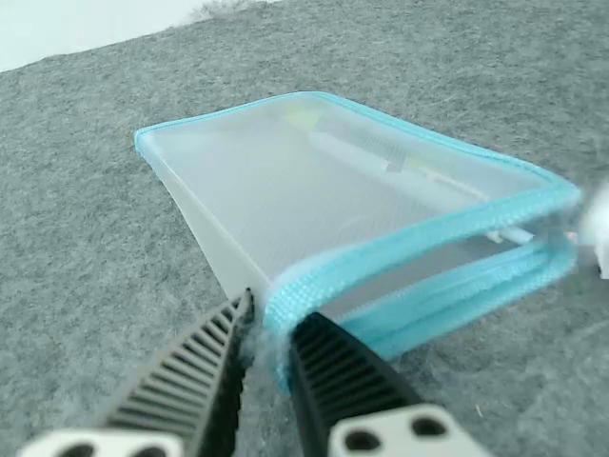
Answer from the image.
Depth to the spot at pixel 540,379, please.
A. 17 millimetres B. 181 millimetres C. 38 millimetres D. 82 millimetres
B
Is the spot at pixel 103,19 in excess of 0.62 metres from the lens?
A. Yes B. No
B
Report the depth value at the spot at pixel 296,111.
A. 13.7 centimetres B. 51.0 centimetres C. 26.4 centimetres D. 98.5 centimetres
C
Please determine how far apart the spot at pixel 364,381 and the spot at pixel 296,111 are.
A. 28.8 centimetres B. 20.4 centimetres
B
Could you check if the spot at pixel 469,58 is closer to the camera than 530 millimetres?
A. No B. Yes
B
